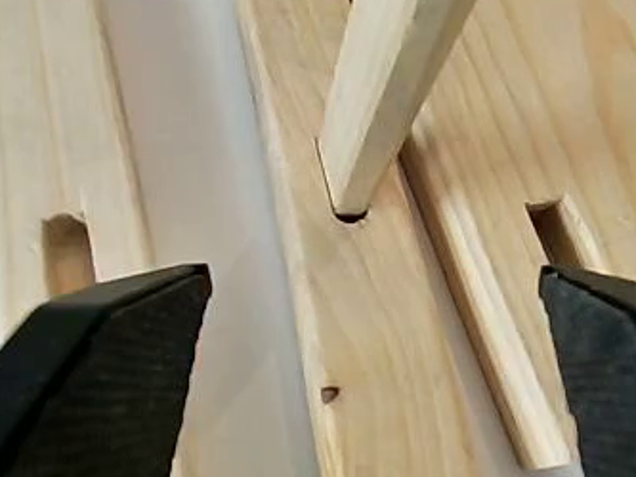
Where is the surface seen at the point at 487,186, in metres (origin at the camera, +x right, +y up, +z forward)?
(0.049, 0.015, 0.161)

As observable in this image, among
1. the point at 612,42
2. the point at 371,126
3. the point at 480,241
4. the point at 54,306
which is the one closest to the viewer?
the point at 54,306

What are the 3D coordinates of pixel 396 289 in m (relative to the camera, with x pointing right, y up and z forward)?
(0.020, -0.013, 0.147)

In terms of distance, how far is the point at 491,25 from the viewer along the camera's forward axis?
0.617 ft

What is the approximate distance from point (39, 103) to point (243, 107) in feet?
0.192

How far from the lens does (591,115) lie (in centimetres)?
17.6

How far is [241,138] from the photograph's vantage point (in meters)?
0.189

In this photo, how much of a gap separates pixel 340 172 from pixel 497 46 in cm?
8.0

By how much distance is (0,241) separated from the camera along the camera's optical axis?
0.149 meters

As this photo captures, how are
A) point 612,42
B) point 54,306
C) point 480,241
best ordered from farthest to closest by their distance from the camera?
point 612,42, point 480,241, point 54,306

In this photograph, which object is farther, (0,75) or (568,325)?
(0,75)

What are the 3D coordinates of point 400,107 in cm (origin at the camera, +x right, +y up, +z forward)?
(1.7, 2.7, 11.7)

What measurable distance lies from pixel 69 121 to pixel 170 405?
10.6 centimetres

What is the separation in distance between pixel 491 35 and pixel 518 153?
0.151 ft

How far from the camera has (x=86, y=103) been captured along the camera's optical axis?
0.168 meters

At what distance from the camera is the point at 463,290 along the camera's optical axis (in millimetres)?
155

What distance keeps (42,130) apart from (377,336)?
105mm

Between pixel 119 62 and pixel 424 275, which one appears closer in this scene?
pixel 424 275

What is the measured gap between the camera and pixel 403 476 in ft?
0.417

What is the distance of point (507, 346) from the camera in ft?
0.471

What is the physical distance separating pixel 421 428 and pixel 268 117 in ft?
0.313

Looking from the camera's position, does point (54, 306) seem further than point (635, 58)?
No

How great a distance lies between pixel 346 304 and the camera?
0.474 ft
